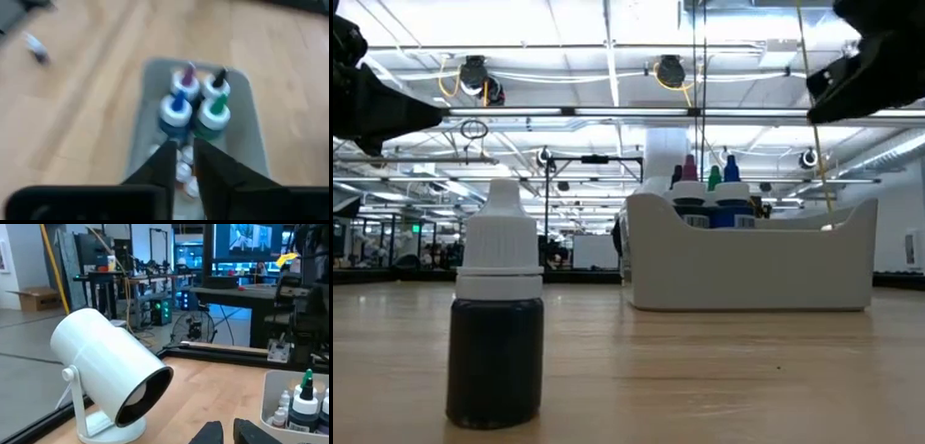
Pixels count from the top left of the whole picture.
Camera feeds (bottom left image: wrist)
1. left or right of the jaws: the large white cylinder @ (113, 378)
left
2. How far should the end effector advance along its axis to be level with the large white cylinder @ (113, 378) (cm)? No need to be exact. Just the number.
25
